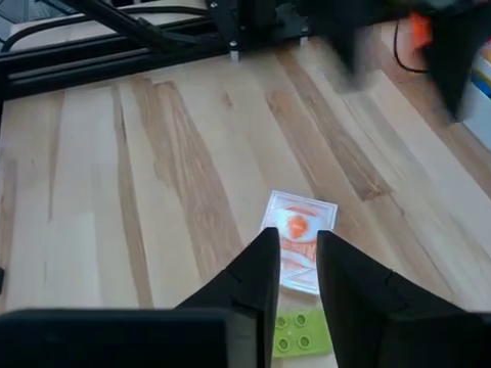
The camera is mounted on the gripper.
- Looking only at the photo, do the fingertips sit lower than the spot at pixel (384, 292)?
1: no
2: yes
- 1: no
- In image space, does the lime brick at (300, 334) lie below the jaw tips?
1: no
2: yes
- 2: yes
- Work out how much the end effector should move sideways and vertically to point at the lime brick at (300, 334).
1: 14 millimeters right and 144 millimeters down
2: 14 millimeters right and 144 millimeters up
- 1: 14 millimeters right and 144 millimeters down
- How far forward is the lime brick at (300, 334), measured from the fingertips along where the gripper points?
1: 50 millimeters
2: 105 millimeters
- 2: 105 millimeters
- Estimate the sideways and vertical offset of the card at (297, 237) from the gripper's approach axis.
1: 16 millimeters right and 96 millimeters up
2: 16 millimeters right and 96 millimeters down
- 2: 16 millimeters right and 96 millimeters down
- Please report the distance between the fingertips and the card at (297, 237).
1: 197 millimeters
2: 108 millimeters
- 1: 197 millimeters
